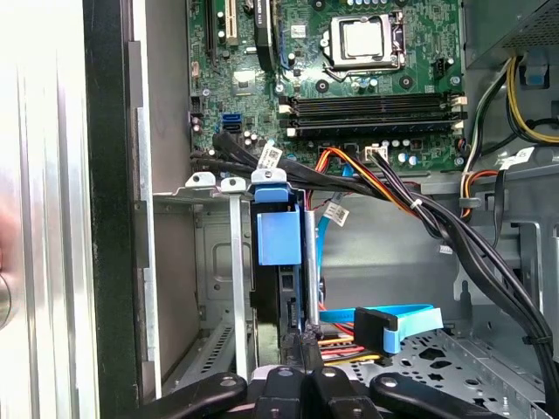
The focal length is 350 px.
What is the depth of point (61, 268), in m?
0.337
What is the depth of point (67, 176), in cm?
33.7
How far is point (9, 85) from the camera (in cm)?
33.9
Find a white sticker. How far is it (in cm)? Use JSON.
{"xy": [336, 213], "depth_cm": 27.4}
